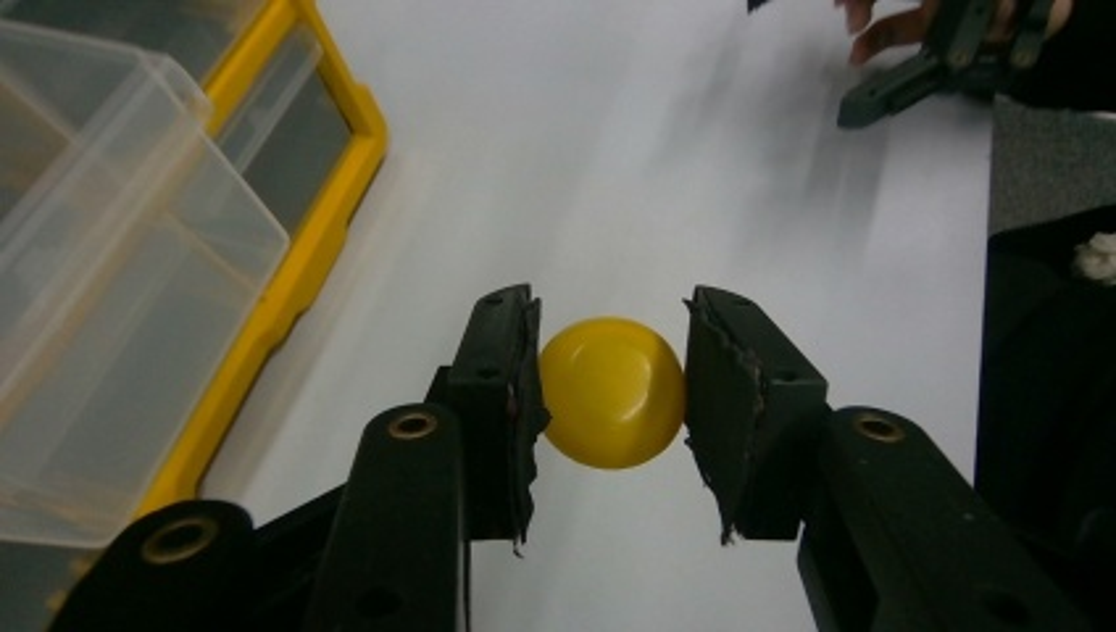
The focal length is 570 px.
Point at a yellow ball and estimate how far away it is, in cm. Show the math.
Location: (614, 385)
Edges: (611, 319), (611, 467)
Size in pixels = 467 - 319 = 148 px
Physical size ≈ 2.3 cm
Distance = focal length × physical size / size in pixels = 570 × 2.3 / 148 = 8.9 cm
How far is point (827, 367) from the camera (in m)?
0.290
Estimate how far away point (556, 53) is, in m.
0.404
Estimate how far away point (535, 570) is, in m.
0.263
